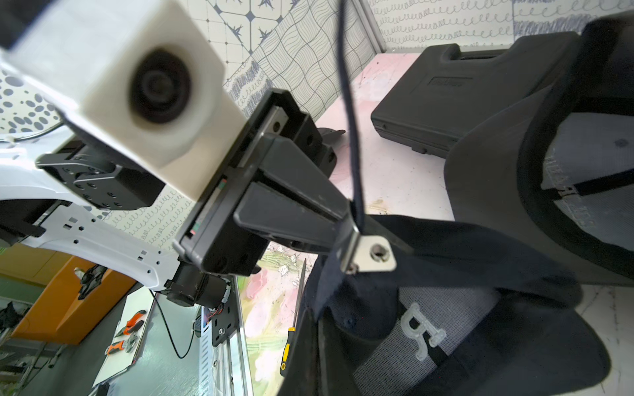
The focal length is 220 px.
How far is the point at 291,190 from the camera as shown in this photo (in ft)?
0.343

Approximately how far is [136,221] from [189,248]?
75.9 cm

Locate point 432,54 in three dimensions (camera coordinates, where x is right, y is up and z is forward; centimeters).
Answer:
(23.0, 25.1, 42.9)

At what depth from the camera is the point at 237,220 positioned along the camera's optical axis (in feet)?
0.339

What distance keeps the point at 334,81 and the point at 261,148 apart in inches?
28.04

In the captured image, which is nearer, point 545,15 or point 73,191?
point 73,191

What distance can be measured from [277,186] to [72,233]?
1.335 feet

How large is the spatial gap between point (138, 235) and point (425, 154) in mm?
840

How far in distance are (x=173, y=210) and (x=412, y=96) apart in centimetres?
73.7

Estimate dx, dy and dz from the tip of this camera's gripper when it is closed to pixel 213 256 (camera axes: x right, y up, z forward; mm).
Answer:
(-48, 23, 10)

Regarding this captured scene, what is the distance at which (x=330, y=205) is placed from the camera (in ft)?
0.331

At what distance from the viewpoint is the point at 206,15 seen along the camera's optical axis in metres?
0.540

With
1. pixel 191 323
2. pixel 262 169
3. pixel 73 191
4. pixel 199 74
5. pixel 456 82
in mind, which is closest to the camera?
pixel 199 74

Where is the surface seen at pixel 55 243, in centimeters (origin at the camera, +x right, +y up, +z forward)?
(-36.5, -6.6, 31.3)

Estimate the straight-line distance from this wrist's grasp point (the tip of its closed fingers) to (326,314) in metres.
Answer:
0.011

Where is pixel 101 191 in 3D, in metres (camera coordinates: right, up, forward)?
(-0.175, 0.001, 0.182)

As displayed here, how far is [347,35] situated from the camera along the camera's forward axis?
69.2 centimetres

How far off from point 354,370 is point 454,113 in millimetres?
349

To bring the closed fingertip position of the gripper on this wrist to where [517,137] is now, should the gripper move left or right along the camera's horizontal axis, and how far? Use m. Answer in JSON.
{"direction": "right", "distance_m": 0.224}

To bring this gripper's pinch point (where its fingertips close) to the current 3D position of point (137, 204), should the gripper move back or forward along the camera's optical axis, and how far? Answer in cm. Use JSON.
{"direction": "forward", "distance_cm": 9.1}

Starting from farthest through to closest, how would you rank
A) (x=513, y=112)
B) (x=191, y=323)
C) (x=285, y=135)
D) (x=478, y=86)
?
(x=191, y=323)
(x=478, y=86)
(x=513, y=112)
(x=285, y=135)

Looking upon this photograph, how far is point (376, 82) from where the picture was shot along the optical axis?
62.9 cm

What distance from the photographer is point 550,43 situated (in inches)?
11.38

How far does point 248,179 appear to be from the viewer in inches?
4.23

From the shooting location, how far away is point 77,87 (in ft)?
0.136

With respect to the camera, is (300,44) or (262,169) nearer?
(262,169)

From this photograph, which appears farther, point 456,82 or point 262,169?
point 456,82
